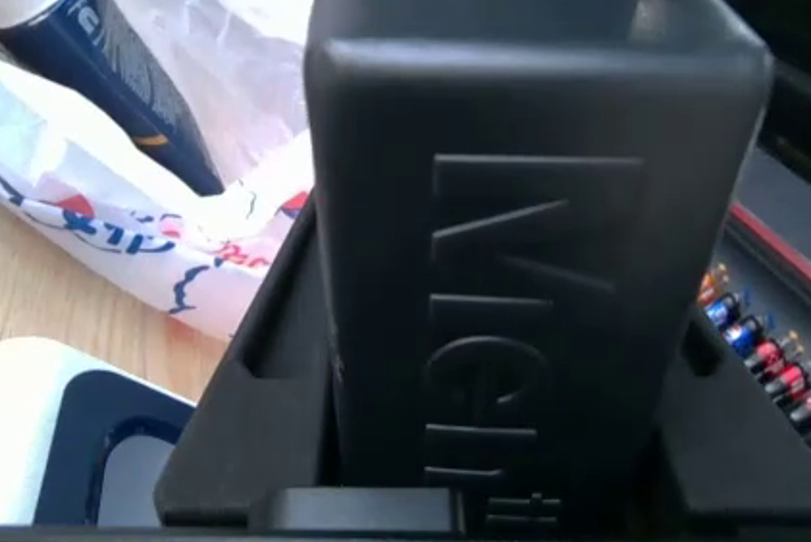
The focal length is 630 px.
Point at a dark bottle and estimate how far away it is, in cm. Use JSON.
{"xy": [528, 62], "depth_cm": 4.9}
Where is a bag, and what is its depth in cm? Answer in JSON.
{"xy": [182, 245], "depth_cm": 25.2}
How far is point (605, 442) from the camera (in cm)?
7.3
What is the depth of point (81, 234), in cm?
23.5
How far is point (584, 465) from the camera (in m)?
0.075
